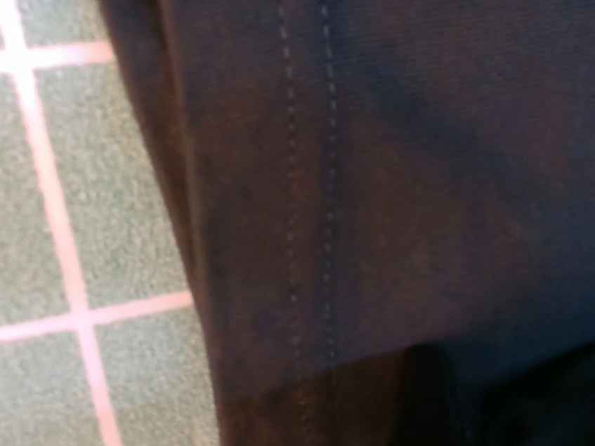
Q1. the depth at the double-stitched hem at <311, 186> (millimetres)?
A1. 94 mm

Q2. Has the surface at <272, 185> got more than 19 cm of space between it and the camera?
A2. nope

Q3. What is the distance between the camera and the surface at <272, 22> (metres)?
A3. 0.085 m

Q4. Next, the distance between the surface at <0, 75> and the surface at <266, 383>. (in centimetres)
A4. 5.9 cm

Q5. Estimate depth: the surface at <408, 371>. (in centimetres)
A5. 10.5 cm

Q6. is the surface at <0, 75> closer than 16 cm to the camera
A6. yep

